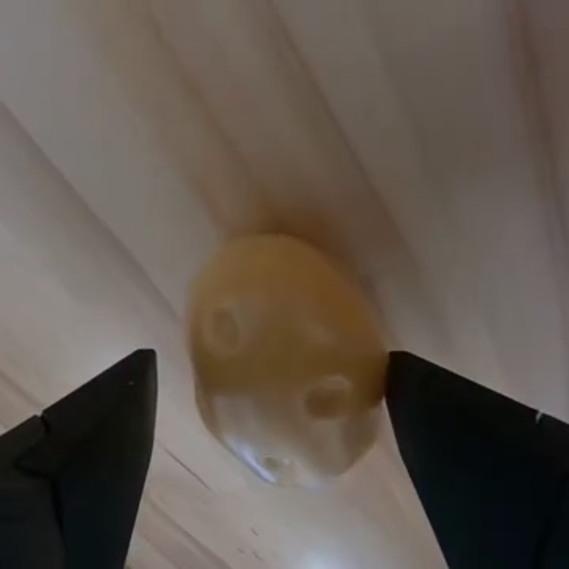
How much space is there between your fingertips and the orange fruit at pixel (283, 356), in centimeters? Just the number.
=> 1.5
